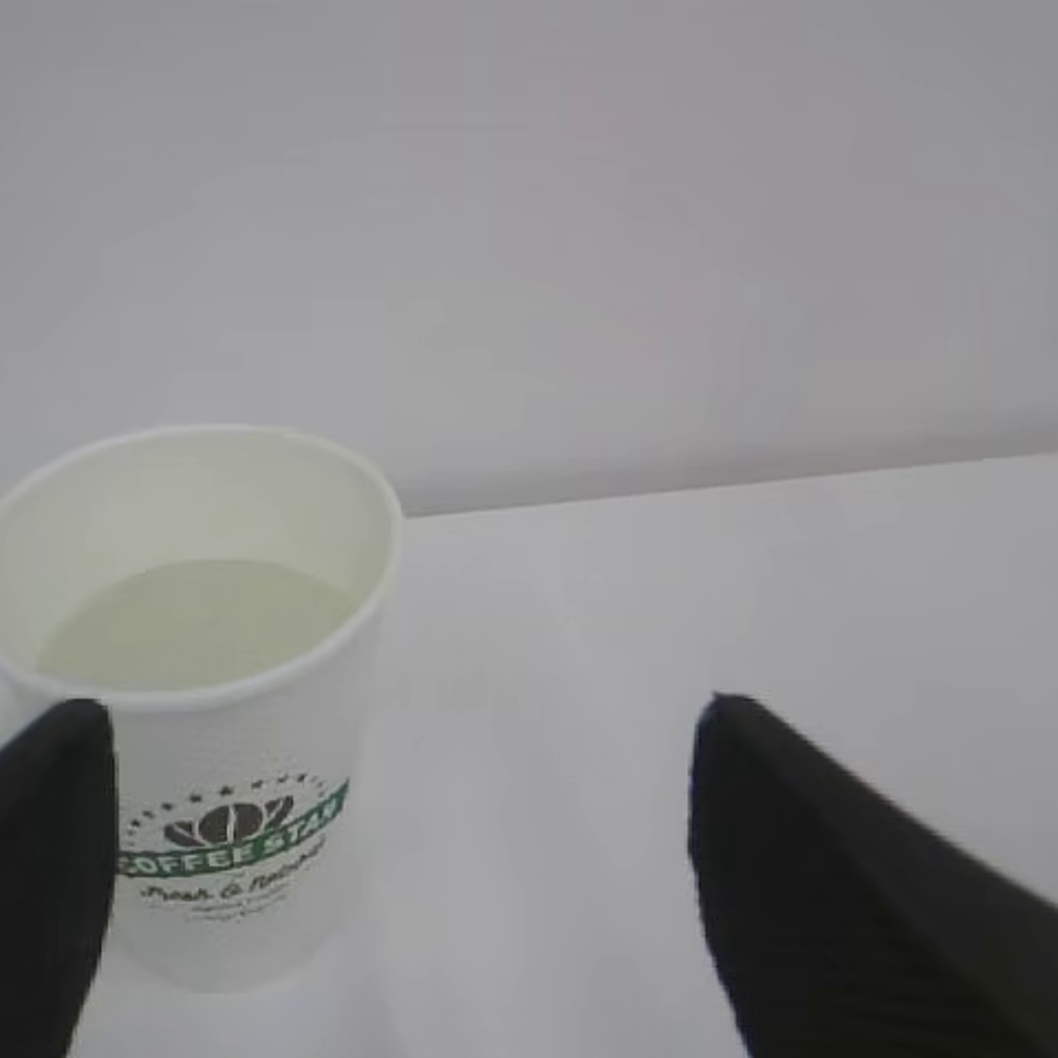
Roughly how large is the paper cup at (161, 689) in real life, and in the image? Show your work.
Actual size ≈ 12.3 cm
Edge pixels: (125, 937), (200, 427)
Size in pixels = sqrt((200 - 125)^2 + (937 - 427)^2) = 515 px
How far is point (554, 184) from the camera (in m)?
0.37
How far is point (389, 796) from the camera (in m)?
0.32
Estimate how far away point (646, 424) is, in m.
0.45
